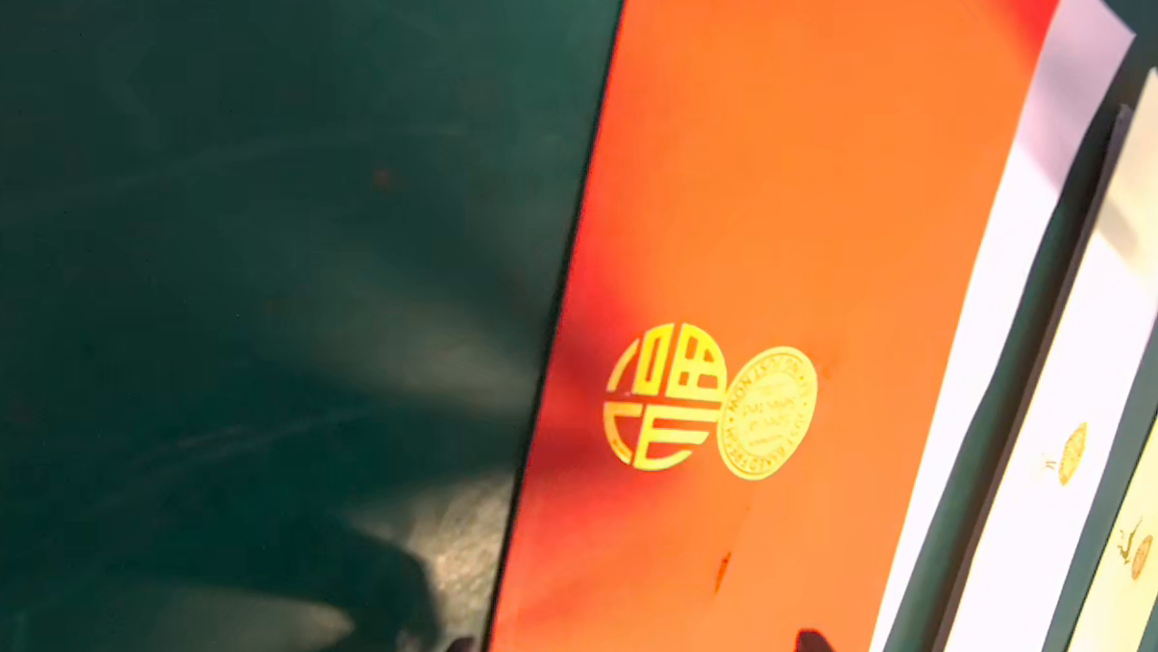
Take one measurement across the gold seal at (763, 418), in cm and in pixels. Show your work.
Real size ≈ 2.7 cm
Edges: (736, 474), (798, 350)
Size in pixels = sqrt((798 - 736)^2 + (474 - 350)^2) = 139 px
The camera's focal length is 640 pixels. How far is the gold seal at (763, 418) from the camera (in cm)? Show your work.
Depth = focal length * real size / size in pixels = 640 * 2.7 / 139 = 12.4 cm
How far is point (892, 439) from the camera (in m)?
0.162
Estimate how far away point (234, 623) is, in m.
0.080
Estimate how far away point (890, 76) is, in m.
0.130
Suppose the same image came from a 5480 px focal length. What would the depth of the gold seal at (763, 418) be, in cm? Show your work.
Depth = focal length * real size / size in pixels = 5480 * 2.7 / 139 = 106.4 cm
